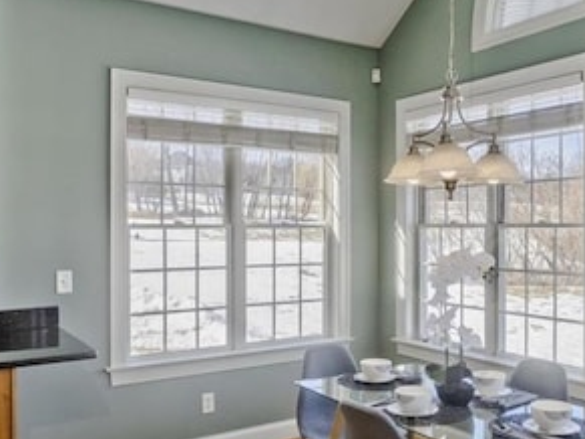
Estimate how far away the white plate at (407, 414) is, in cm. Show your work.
Edges: (383, 410), (439, 412)
Physical size ~ 21.7 cm
Size in pixels = sqrt((439 - 383)**2 + (412 - 410)**2) = 56 px
Focal length ~ 650 px
Distance = focal length * physical size / size in pixels = 650 * 21.7 / 56 = 251.9 cm
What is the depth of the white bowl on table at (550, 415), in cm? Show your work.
Edges: (529, 406), (576, 430)
Physical size ~ 18.7 cm
Size in pixels = sqrt((576 - 529)**2 + (430 - 406)**2) = 53 px
Distance = focal length * physical size / size in pixels = 650 * 18.7 / 53 = 229.3 cm
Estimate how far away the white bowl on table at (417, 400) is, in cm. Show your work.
Edges: (395, 402), (435, 402)
Physical size ~ 15.7 cm
Size in pixels = 435 - 395 = 40 px
Distance = focal length * physical size / size in pixels = 650 * 15.7 / 40 = 255.1 cm
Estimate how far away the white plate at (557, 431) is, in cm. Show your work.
Edges: (522, 425), (580, 428)
Physical size ~ 20.5 cm
Size in pixels = sqrt((580 - 522)**2 + (428 - 425)**2) = 58 px
Distance = focal length * physical size / size in pixels = 650 * 20.5 / 58 = 229.7 cm
